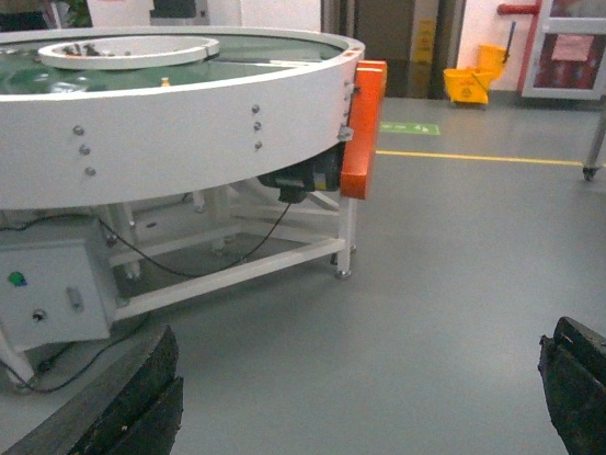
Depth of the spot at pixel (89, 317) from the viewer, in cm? 125.1
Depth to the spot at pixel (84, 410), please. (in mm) 73
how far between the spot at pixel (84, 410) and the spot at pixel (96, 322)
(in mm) 1330
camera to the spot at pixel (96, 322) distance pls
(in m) 1.265
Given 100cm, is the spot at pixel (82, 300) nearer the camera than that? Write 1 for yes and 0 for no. 0
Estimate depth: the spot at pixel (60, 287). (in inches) 46.9
